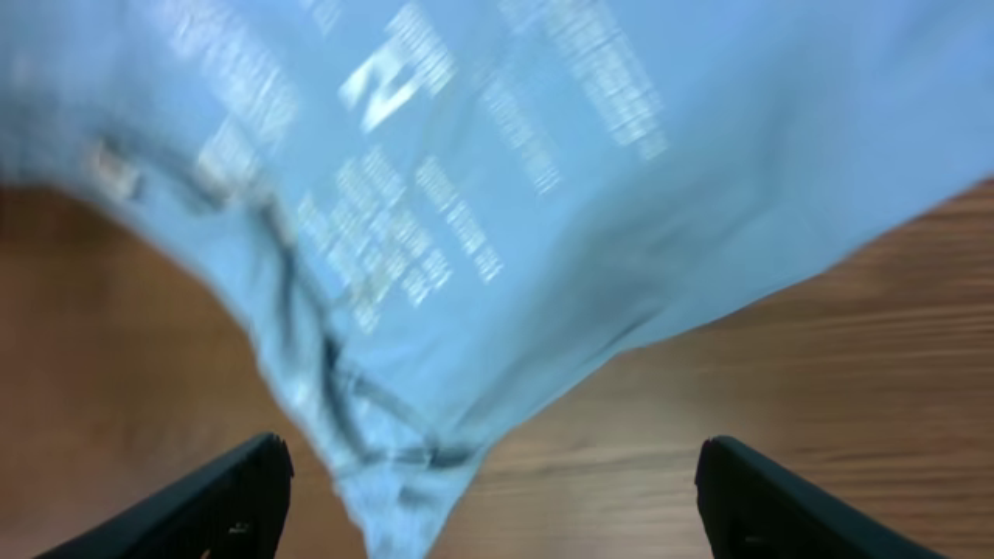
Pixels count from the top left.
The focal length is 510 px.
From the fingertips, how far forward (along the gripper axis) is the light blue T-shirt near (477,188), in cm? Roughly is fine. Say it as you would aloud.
twenty-four centimetres
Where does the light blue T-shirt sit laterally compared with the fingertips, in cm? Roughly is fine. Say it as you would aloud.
left: one centimetre
